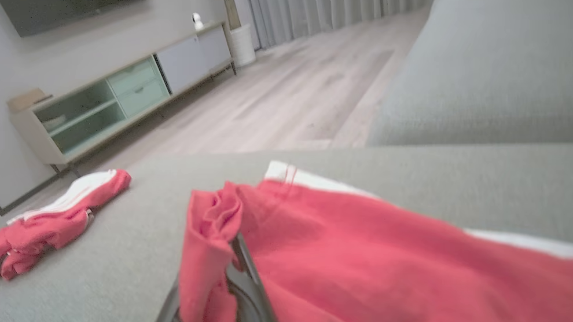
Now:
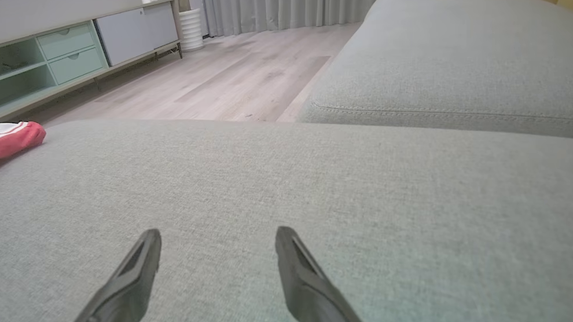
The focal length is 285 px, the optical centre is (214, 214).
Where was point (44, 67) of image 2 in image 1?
[115, 104]
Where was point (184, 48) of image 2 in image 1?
[237, 65]
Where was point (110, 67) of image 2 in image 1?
[171, 95]
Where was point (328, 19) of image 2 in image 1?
[387, 9]
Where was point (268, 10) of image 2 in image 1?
[320, 11]
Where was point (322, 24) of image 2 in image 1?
[380, 15]
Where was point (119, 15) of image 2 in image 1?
[176, 46]
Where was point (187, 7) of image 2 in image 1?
[238, 24]
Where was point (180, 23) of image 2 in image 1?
[232, 41]
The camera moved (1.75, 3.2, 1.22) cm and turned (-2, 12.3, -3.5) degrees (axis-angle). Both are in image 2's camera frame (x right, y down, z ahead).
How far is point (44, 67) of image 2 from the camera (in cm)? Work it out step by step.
In image 1: (115, 104)
Lens distortion: small
Without the rotation = (115, 104) rotated by (2, -12.3, 3.5) degrees = (46, 71)
Disparity in y = 71 - 67 = 4 px, too small to triangulate
Depth: about 176.1 cm
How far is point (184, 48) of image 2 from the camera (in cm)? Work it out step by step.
In image 1: (237, 65)
Lens distortion: small
Without the rotation = (237, 65) rotated by (2, -12.3, 3.5) degrees = (185, 52)
Disparity in y = 52 - 48 = 4 px, too small to triangulate
Depth: about 297.9 cm
